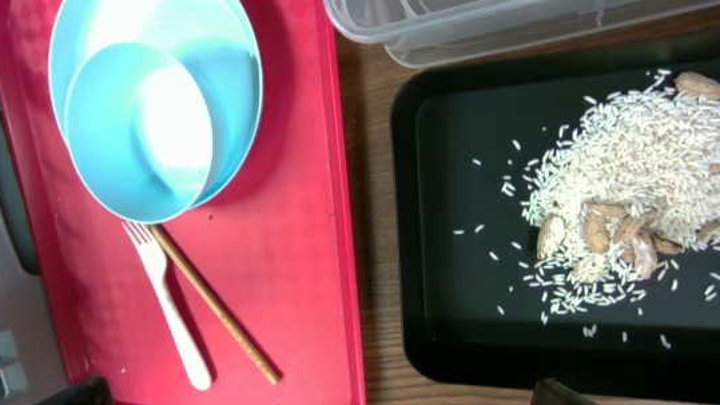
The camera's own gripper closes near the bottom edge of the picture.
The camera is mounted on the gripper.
(1) How far ahead of your fingertips is the bowl at (135,111), counting only the way the gripper faces? Reply in plain English.
Solution: It's 27.2 centimetres.
(2) Compute the lateral displacement of the bowl at (135,111) from the center of the fingertips. Reply in plain English.
Solution: Best guess: 14.5 centimetres left.
(3) The bowl at (135,111) relative to the end effector axis, up/down, as seen from the wrist camera? Reply in plain English.
Solution: Shift 2.3 centimetres up to line up.
